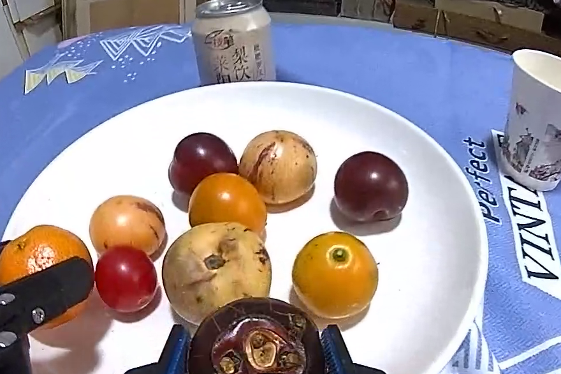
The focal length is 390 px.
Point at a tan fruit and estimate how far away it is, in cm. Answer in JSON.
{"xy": [220, 263], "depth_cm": 15.5}
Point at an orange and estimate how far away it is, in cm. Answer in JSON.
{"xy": [47, 246], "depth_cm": 15.4}
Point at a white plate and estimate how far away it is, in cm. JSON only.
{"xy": [433, 257], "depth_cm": 18.1}
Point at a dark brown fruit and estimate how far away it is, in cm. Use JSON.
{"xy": [255, 360], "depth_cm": 10.7}
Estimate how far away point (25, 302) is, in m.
0.11
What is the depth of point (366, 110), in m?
0.25
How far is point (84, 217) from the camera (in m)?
0.23
